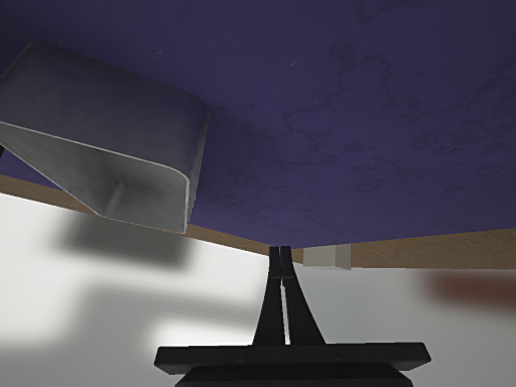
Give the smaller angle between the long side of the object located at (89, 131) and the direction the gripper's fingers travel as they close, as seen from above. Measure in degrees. 71°
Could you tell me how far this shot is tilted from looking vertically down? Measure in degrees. 67°
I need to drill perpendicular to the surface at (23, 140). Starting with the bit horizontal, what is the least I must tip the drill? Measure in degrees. 0°
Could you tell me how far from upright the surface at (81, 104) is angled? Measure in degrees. 0°
